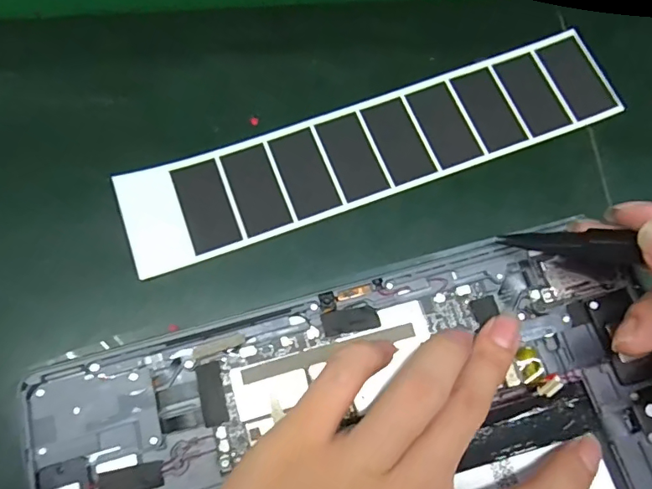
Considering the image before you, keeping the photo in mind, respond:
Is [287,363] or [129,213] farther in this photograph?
[129,213]

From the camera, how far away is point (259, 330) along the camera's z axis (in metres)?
0.209

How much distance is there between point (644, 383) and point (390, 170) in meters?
0.147

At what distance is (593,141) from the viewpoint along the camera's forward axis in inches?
10.40

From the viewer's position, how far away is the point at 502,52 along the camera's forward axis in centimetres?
28.1

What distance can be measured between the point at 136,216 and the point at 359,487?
6.68 inches

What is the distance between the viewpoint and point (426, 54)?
0.915 ft

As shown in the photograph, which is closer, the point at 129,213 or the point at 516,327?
the point at 516,327

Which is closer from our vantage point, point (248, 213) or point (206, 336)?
point (206, 336)

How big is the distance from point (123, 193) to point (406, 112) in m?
0.156

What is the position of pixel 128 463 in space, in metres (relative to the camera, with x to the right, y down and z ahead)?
(-0.077, 0.086, 0.193)

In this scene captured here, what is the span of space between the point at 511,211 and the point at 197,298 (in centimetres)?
16.3

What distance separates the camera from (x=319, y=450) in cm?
15.6

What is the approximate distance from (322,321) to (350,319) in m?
0.012

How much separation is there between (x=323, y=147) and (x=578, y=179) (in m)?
0.134

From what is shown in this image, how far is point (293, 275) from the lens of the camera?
24.4 centimetres

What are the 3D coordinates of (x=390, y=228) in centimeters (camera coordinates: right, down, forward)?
(3.3, -0.8, 25.0)

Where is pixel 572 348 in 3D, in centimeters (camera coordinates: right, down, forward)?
(10.4, 4.4, 20.7)

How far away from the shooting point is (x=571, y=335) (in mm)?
209

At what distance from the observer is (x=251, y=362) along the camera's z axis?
0.205 metres

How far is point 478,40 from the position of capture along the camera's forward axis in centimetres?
28.2
